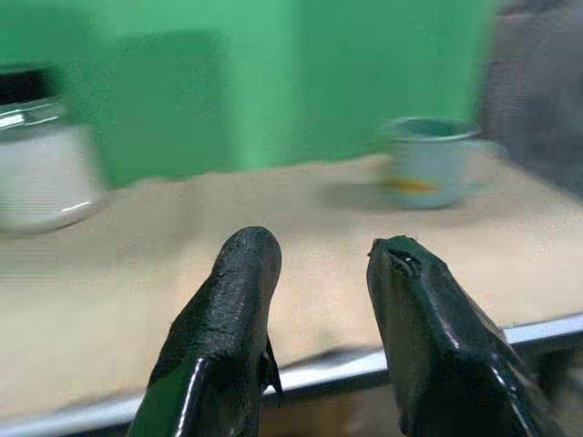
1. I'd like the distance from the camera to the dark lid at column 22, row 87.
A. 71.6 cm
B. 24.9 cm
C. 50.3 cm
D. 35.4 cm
D. 35.4 cm
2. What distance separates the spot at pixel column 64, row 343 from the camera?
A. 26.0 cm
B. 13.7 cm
A. 26.0 cm
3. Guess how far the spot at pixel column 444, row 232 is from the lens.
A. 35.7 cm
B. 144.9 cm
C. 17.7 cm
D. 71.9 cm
A. 35.7 cm
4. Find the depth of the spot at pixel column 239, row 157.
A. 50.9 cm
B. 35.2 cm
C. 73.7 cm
A. 50.9 cm
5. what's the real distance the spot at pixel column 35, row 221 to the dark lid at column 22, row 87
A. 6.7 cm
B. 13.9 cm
B. 13.9 cm
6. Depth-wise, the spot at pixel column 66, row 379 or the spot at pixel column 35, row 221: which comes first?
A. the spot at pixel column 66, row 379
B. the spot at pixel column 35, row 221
A. the spot at pixel column 66, row 379
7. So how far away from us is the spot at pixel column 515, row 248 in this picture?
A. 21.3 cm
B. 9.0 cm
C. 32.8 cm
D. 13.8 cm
C. 32.8 cm
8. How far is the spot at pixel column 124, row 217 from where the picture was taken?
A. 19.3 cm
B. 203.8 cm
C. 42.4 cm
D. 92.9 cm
C. 42.4 cm
